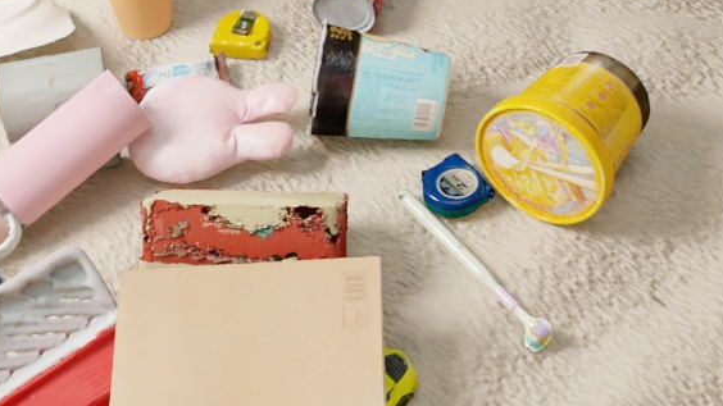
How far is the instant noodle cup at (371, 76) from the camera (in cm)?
107.3
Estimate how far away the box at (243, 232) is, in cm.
97.7
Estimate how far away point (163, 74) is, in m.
1.147
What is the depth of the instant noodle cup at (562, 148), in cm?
100.1
